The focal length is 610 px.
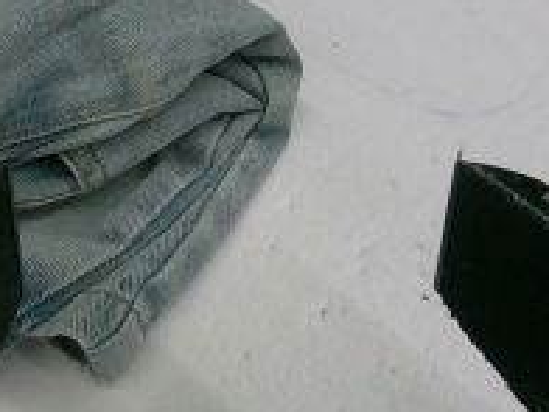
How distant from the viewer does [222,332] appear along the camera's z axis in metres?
0.175

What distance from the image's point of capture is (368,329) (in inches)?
7.19

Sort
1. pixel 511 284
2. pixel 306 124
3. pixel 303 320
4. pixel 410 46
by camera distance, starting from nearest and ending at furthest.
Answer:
pixel 511 284, pixel 303 320, pixel 306 124, pixel 410 46

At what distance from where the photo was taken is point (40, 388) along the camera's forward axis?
0.507ft

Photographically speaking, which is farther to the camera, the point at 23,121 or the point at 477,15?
the point at 477,15

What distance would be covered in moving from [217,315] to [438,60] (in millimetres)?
164

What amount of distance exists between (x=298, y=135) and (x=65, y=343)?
0.118 meters

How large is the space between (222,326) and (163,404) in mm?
29

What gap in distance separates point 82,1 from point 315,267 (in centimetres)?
10.5

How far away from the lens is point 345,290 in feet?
0.625

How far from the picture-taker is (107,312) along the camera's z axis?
0.151m

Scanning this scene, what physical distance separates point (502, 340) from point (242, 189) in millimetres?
113

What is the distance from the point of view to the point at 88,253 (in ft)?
0.527

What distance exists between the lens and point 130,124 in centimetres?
17.5

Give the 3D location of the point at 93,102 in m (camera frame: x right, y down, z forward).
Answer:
(-0.051, -0.029, 0.168)

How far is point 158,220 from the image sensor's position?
7.06 inches

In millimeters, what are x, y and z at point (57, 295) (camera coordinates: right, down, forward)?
(-56, 23, 151)

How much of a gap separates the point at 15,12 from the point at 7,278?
0.087 meters

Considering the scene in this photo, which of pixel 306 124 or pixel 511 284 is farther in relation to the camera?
pixel 306 124

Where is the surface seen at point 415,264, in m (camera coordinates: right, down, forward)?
(0.044, 0.019, 0.201)

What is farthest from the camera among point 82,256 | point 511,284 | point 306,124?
point 306,124

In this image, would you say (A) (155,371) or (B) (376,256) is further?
(B) (376,256)

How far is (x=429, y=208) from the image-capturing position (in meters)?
0.219
